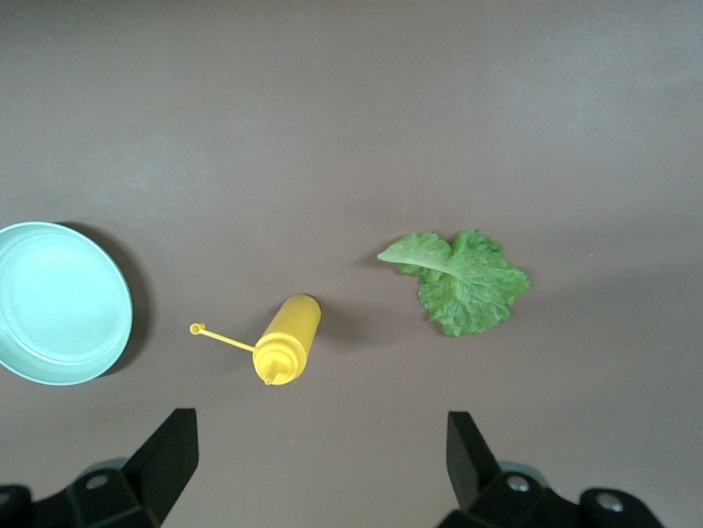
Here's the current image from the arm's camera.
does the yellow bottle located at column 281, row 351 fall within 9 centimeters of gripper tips no
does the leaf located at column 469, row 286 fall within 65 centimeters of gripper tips yes
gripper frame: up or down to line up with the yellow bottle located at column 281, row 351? down
